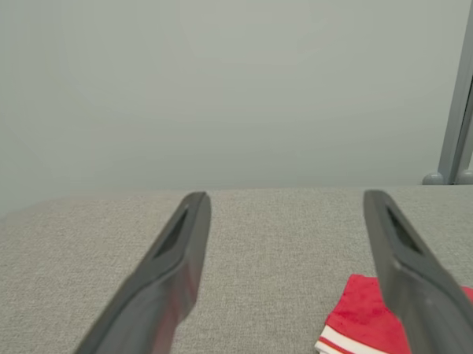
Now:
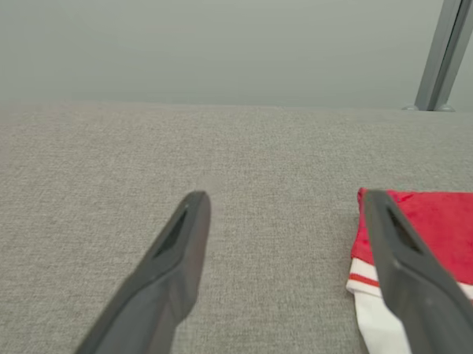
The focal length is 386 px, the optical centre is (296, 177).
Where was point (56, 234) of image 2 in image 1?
hidden
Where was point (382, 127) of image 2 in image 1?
[406, 206]
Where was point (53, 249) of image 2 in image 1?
hidden
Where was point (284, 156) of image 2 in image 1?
[325, 240]
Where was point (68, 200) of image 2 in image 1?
hidden
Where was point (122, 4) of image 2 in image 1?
[175, 100]
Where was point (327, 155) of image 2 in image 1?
[360, 237]
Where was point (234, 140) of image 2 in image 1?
[282, 226]
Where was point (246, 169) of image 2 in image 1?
[295, 253]
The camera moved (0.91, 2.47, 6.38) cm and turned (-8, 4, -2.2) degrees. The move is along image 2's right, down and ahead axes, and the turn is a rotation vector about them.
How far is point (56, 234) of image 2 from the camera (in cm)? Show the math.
Match in image 1: hidden, so can't triangulate
Depth ≈ 21.8 cm
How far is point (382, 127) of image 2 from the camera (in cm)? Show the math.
Match in image 1: (406, 206)
Lens distortion: small
Without the rotation = (406, 206) rotated by (8, -4, 2.2) degrees = (377, 156)
Disparity in y = 156 - 127 = 29 px
Pixels from centre = 156 - 177 = -21 px
Depth = (focal length * move down - pixels from centre * move ahead) / disparity = (386 * 2.47 - (-21) * 6.38) / 29 = (953.42 - (-133.98)) / 29 = 1087.4 / 29 = 37.5 cm
